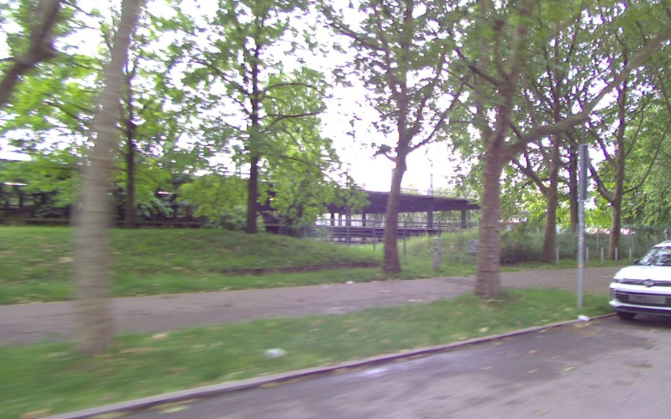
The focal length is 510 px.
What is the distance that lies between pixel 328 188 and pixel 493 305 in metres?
17.8

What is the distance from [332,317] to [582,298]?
19.9 feet

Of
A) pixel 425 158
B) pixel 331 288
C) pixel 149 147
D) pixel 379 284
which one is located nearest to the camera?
pixel 331 288

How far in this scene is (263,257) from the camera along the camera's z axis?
17.8 metres

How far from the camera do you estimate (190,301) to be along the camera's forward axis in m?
10.9

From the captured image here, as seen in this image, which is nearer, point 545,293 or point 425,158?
point 545,293

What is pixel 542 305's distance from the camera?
10472 millimetres

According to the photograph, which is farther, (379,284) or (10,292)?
(379,284)

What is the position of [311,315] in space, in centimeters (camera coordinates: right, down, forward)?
(-42, 180, 888)

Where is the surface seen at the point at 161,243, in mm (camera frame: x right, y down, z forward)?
(-5960, 1133, 17842)

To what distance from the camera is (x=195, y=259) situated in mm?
16800

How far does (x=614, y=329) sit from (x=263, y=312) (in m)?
6.17

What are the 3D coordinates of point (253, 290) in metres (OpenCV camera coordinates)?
(-2.05, 1.95, 12.78)

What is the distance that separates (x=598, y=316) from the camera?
9.98 metres

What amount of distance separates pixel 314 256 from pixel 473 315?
32.7 ft

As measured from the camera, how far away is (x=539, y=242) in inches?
999

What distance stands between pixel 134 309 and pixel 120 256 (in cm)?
642

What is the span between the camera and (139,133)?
2613 cm

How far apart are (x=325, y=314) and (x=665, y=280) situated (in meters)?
6.36

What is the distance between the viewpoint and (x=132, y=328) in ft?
25.2

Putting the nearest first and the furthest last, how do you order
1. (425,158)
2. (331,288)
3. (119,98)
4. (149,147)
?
(119,98) → (331,288) → (425,158) → (149,147)

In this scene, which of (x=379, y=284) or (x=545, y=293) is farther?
(x=379, y=284)

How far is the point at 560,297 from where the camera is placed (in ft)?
38.2
